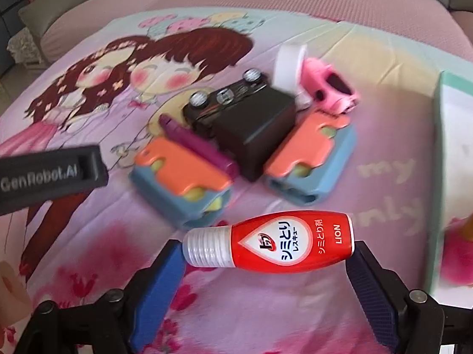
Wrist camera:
### If they were exactly equal in size, which would fill more of the frame: the red bottle at <285, 242> or the toy car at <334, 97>?
the red bottle

### If this photo were flipped upside down, would the toy car appear above the red bottle at <285, 242>?
no

### Suppose the planner mirrors the frame horizontally. Which side, left or right, holds the toy car?
left

### Would shoving the toy car leftward bring it closer to the middle of the picture?
yes

